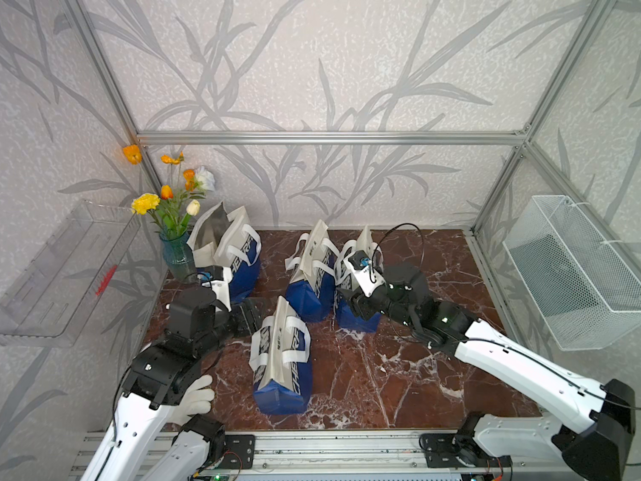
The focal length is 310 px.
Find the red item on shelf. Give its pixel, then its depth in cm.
(105, 281), 68.4 cm
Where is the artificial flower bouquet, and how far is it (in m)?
(171, 210), 0.932 m
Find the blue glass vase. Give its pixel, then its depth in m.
(178, 254), 0.989 m
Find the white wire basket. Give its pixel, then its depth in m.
(597, 306), 0.609 m
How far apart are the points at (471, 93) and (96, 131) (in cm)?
102.7
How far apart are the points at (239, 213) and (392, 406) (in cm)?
67.6
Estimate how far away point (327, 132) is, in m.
0.971
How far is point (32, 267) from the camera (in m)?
0.630
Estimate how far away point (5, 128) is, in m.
0.579
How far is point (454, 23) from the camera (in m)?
0.762
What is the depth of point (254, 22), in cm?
75.5
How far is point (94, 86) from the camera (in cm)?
80.8
